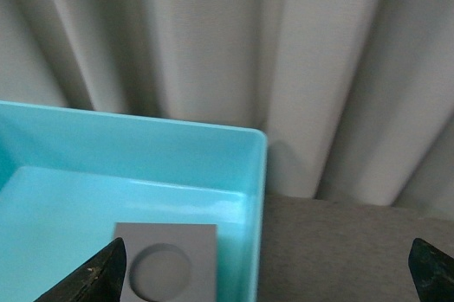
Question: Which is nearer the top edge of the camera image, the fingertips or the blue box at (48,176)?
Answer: the blue box at (48,176)

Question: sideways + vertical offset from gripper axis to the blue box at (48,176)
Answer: left: 24.7cm / down: 15.8cm

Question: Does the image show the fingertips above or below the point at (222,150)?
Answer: below

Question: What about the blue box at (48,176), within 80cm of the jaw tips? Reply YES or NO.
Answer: YES

